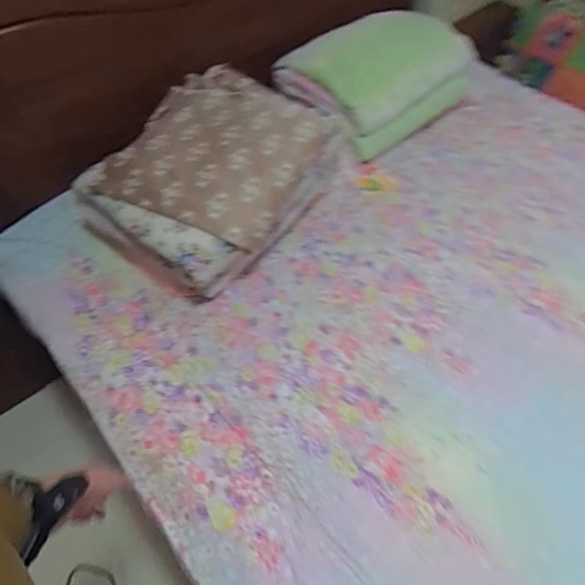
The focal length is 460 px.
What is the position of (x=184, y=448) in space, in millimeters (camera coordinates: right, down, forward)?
(-229, 330, 983)

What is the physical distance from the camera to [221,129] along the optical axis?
123.0 centimetres

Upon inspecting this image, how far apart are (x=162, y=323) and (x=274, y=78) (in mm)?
924

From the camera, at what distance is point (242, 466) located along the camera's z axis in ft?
3.15

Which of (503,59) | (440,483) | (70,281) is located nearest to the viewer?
(440,483)

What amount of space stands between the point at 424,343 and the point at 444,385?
0.11m

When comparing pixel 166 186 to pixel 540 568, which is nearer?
pixel 540 568

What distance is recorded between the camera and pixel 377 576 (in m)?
0.82

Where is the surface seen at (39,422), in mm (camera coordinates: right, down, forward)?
(-829, 425, 1517)

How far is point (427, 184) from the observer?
1.45 meters

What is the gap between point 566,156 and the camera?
149.2 cm

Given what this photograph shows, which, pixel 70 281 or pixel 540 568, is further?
pixel 70 281

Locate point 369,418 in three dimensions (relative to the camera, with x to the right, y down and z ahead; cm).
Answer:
(16.9, 27.5, 101.5)

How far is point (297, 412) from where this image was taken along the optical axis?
102.2cm

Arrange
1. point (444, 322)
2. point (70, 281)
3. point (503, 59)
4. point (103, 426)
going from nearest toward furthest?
1. point (103, 426)
2. point (444, 322)
3. point (70, 281)
4. point (503, 59)

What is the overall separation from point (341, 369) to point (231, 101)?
788 millimetres

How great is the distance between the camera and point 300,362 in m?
1.10

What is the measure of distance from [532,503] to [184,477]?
683 mm

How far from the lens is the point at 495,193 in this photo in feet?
4.63

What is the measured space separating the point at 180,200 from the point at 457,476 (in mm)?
853

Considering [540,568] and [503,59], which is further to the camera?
[503,59]

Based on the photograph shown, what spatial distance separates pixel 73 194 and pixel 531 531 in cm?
136.6

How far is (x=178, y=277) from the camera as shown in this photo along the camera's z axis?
3.905ft
